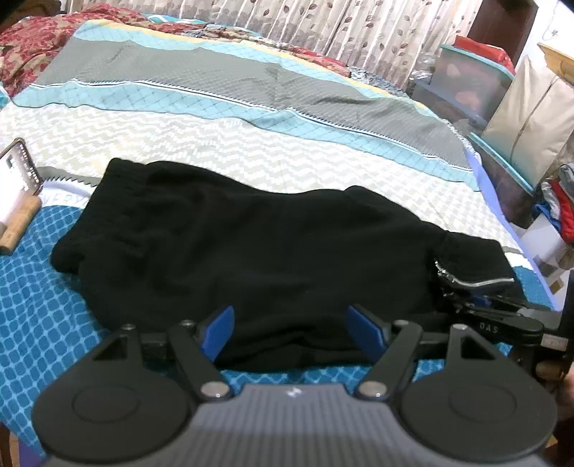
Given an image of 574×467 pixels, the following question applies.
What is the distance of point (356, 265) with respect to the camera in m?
0.277

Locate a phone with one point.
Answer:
(18, 169)

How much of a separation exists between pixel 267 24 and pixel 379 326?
1420mm

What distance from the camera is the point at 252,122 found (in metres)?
0.499

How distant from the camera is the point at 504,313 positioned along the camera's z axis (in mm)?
218

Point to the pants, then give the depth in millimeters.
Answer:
(251, 244), 252 millimeters

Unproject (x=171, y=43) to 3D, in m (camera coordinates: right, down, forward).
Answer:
(-0.351, -0.585, 0.541)

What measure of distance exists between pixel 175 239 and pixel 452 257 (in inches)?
13.52

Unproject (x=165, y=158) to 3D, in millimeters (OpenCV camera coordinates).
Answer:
(-174, -121, 319)

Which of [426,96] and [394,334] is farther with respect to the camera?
[426,96]

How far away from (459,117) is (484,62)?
346mm

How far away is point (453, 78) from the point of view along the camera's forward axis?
3.208ft

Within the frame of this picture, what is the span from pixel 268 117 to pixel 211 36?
0.626 metres

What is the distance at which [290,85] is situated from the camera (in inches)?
23.83

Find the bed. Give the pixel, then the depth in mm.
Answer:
(251, 151), 423 mm

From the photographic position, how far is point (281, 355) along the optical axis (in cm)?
18.5

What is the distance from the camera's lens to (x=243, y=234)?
255 millimetres

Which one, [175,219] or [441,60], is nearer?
[175,219]

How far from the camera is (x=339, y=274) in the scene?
0.262m
